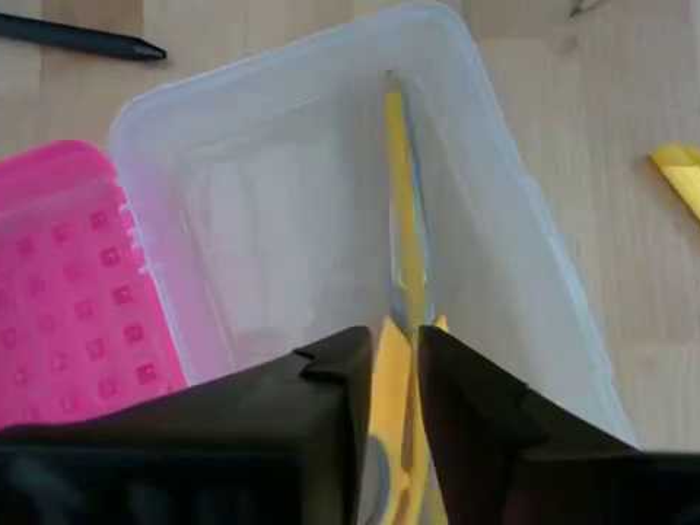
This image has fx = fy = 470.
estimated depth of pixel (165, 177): 18.1 cm
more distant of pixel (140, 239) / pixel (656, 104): pixel (656, 104)
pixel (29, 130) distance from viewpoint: 20.6 cm
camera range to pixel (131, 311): 19.4 cm
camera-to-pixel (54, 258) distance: 19.6 cm
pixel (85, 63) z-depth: 20.8 cm
